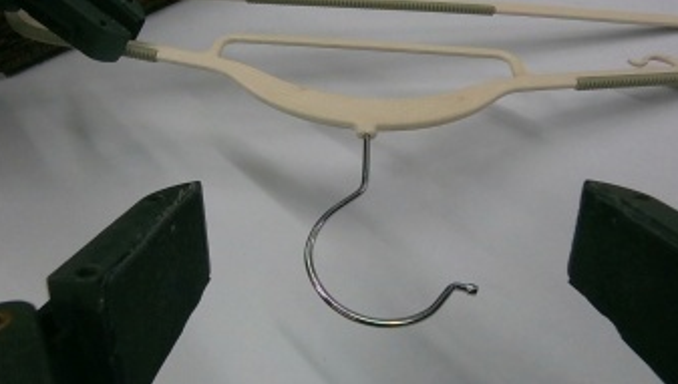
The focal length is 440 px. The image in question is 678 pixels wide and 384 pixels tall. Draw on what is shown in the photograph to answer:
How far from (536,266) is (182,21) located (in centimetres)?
33.0

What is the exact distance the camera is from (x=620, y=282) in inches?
3.26

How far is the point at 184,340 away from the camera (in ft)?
0.579

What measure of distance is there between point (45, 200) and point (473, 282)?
229 mm

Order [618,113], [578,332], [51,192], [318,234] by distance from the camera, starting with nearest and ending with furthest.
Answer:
[578,332] → [318,234] → [618,113] → [51,192]

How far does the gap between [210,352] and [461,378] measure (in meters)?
0.094

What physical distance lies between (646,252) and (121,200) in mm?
233

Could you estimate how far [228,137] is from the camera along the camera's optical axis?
0.835 feet

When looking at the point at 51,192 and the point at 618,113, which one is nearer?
the point at 618,113

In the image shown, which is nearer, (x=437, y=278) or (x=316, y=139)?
(x=437, y=278)

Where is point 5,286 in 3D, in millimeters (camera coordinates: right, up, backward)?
(-155, -44, -208)

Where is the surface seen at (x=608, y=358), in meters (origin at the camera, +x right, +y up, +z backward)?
(0.092, -0.057, -0.148)

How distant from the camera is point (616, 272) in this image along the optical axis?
0.084 meters

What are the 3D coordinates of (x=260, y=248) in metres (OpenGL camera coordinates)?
(-0.035, -0.025, -0.200)

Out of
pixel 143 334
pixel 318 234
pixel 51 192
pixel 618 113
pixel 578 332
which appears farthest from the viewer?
pixel 51 192

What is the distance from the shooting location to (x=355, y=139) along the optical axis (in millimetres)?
237

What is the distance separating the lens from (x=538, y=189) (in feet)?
0.649

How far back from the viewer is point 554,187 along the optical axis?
0.198 metres

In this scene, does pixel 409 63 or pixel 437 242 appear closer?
pixel 437 242

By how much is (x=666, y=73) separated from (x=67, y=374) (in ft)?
0.911

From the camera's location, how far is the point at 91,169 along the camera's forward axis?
0.254 metres

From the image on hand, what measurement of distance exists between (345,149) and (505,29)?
149 millimetres

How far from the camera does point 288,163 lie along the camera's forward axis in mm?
232
